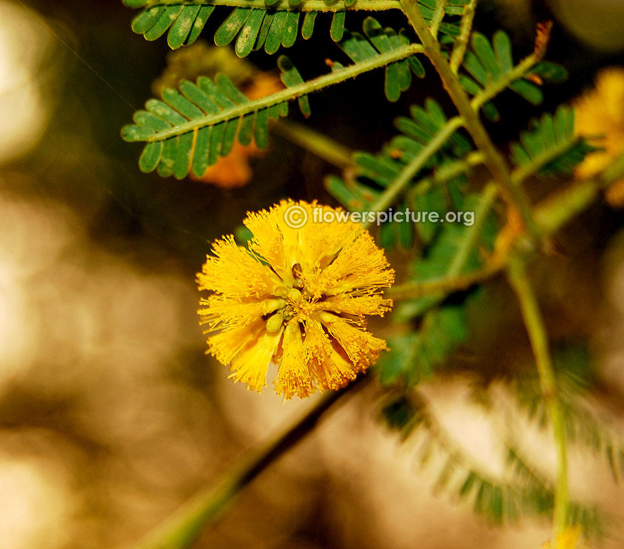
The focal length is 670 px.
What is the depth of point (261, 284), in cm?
4.0
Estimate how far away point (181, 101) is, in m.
0.042
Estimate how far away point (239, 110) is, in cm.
4.2
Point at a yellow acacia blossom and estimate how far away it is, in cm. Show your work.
Pixel: (294, 299)
Endpoints: (231, 376), (360, 226)
Apparent size = sqrt((360 - 231)^2 + (376 - 226)^2) = 198 px
Physical size: about 1.2 cm
Distance from the camera = focal length * physical size / apparent size = 670 * 1.2 / 198 = 4.1 cm
